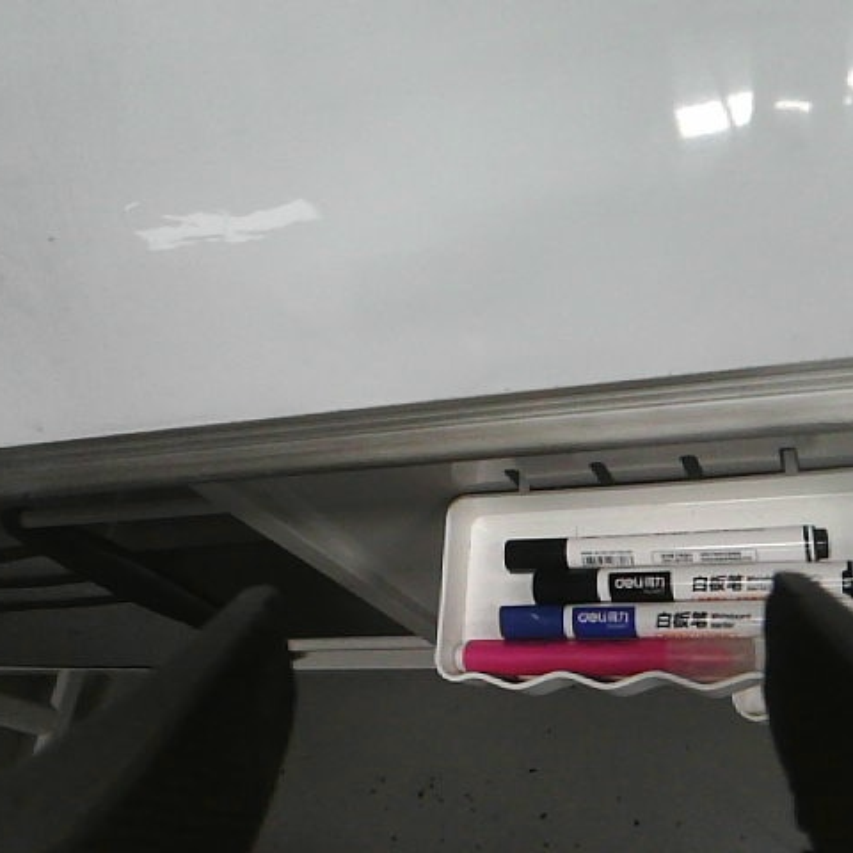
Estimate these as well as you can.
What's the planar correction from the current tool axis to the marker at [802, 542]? right by 122 mm; down by 113 mm
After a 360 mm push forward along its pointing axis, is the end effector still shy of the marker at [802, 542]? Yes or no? no
